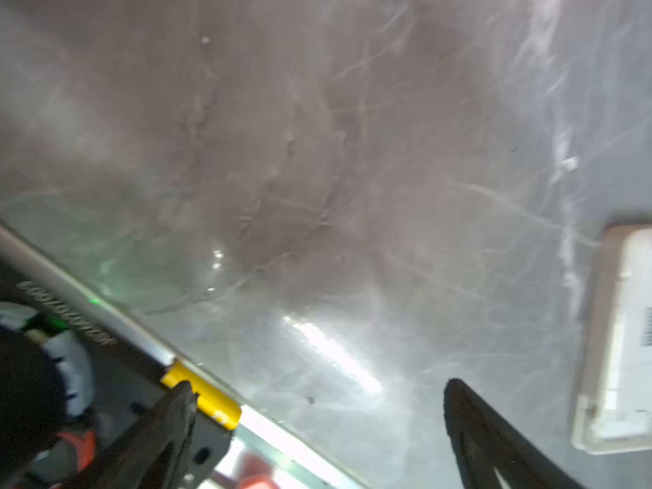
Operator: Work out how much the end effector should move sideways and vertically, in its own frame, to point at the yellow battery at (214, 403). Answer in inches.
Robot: 2.0 left / 1.7 down
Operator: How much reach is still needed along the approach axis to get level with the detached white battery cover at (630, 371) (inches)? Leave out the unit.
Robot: 1.5
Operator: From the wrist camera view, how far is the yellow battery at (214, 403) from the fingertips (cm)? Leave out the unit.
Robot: 7.3
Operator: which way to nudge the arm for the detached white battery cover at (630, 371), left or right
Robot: right
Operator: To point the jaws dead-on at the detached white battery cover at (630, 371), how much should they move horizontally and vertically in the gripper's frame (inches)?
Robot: 6.6 right / 1.5 down
